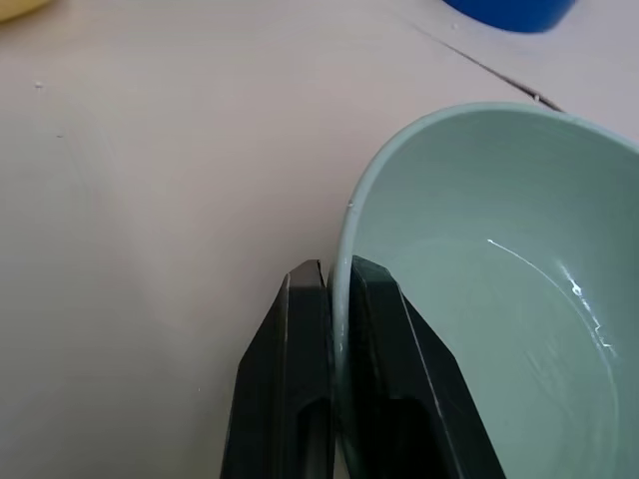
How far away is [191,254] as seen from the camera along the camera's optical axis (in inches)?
5.35

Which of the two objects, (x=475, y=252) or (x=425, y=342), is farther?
(x=475, y=252)

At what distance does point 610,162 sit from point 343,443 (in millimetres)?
113

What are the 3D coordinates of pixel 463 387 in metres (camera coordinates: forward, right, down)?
(0.061, 0.023, 0.023)

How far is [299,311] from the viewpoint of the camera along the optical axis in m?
0.067

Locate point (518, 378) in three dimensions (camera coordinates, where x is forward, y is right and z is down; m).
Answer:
(0.124, 0.065, 0.045)

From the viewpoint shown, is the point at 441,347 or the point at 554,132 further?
the point at 554,132

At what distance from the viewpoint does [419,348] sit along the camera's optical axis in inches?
2.52

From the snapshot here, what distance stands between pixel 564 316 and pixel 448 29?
19.4cm

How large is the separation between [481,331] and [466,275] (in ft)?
0.061

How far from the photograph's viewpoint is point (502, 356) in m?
0.126

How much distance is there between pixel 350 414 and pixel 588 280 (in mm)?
116

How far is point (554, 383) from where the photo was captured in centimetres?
12.6

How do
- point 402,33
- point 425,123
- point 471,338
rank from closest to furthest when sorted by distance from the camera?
1. point 425,123
2. point 471,338
3. point 402,33

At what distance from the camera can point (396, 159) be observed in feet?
0.285

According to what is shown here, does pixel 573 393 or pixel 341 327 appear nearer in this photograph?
pixel 341 327

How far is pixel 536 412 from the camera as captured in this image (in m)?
0.122

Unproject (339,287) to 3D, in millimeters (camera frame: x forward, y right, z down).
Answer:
(74, 5, 9)

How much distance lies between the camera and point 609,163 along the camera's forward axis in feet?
0.382

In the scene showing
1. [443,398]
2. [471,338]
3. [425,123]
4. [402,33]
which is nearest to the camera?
[443,398]

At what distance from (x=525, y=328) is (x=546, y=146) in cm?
6.0

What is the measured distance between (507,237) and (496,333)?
35 millimetres

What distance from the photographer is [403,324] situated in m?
0.066
